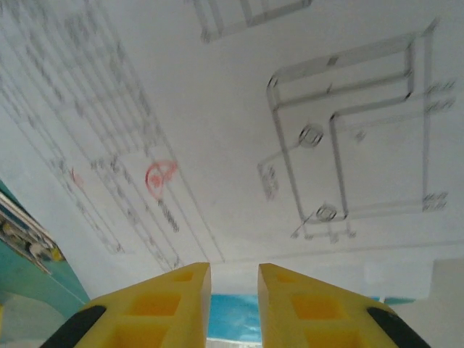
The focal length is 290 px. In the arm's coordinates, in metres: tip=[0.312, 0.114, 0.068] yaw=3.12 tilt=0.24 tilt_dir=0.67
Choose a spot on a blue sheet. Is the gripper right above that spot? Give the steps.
Blue sheet: at (233, 320)
Going straight down, the gripper lands at: (254, 182)
Offset right in the picture: about -0.011 m
Offset up in the picture: about -0.136 m
Picture right, in the arm's axes = (cos(yaw), sin(yaw)) = (cos(3.12), sin(3.12)) = (-1.000, 0.022)
Picture up, in the arm's axes = (-sin(yaw), cos(yaw)) = (-0.022, -1.000)
Move = offset right * picture right + offset up * picture up = -0.011 * (-1.000, 0.022) + (-0.136) * (-0.022, -1.000) = (0.014, 0.136) m
New position = tip + move = (0.312, 0.114) + (0.014, 0.136) = (0.326, 0.250) m
Length of the move = sqrt(0.014^2 + 0.136^2) = 0.137 m
Lined up (within 0.02 m)? 0.137 >= 0.02, so no
